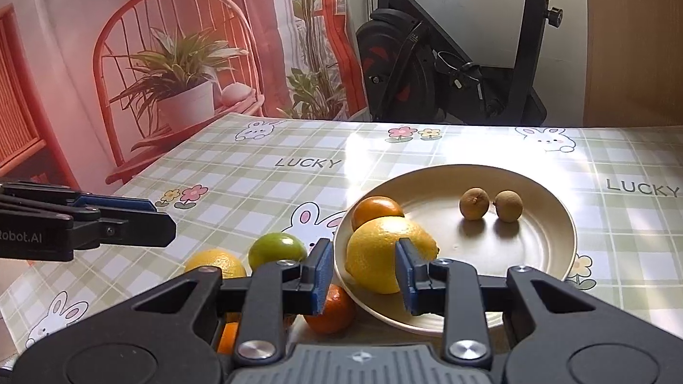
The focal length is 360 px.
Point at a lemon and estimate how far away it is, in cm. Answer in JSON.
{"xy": [370, 258], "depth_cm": 23.4}
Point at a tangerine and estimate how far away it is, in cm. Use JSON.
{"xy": [362, 210], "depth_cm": 29.2}
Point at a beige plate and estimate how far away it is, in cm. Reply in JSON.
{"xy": [542, 240], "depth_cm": 26.2}
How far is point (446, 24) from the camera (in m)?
1.377
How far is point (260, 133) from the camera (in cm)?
58.5
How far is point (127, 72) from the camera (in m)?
0.628
